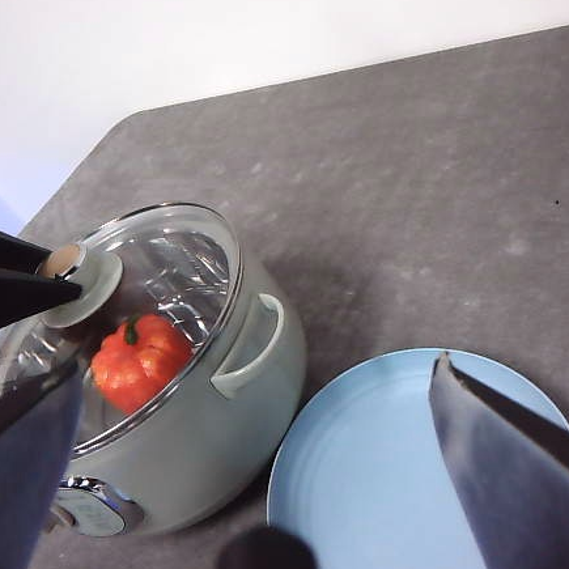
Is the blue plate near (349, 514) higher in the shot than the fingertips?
No.
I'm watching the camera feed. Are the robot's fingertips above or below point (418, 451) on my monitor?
Above.
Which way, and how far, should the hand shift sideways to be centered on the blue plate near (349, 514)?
Right: 0.011 m.
